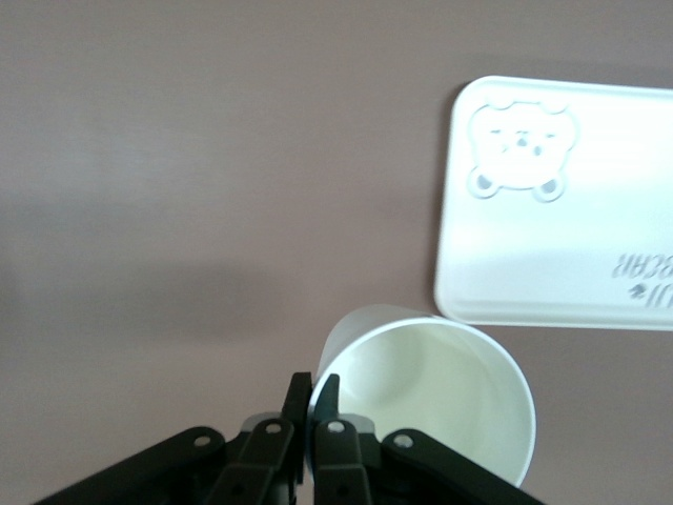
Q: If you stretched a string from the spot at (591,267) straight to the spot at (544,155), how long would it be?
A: That's roughly 12.1 centimeters.
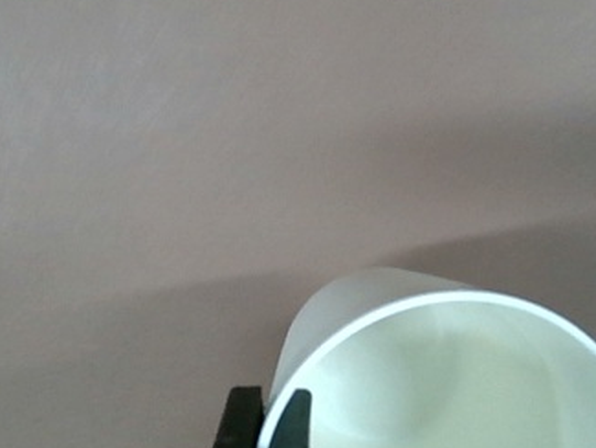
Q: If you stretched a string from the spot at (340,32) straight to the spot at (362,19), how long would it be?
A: That's roughly 0.9 centimeters.
